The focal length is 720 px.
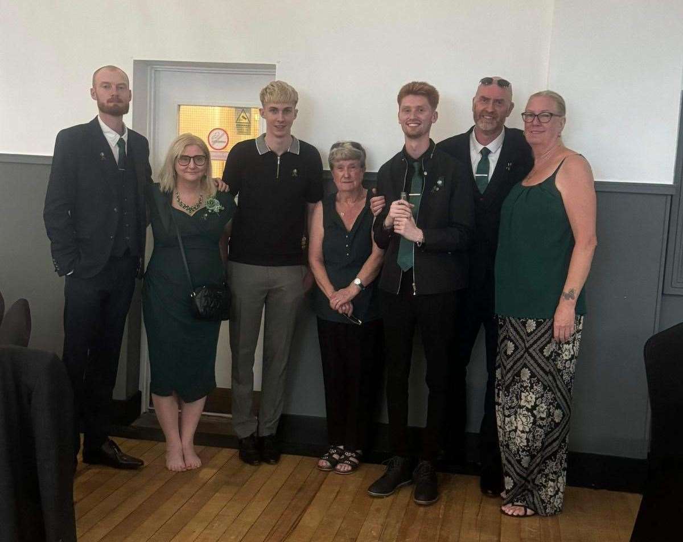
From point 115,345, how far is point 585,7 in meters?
2.75

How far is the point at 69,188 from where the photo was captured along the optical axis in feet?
10.4

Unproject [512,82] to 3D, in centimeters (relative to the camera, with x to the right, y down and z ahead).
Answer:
(85, -93, 357)

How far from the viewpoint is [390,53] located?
12.1 ft

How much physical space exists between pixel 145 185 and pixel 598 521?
2541 millimetres

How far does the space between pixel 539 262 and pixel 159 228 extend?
5.57 feet

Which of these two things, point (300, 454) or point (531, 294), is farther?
point (300, 454)

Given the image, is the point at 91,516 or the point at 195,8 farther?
the point at 195,8

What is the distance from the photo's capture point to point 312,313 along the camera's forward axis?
3.90m

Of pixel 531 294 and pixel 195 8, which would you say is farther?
pixel 195 8

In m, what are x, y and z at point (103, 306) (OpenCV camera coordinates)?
(-1.10, 0.16, 3.34)

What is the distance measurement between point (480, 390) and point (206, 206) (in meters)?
1.68

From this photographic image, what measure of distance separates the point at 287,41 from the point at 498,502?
251 cm

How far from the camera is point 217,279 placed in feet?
11.2

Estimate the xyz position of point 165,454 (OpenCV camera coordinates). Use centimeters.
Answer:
(-90, 94, 370)

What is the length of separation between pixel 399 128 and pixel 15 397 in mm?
2446

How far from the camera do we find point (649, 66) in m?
3.39

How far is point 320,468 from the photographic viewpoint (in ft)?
11.7

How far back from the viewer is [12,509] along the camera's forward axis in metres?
1.78

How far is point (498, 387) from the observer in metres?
3.17

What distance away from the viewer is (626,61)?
3.40m
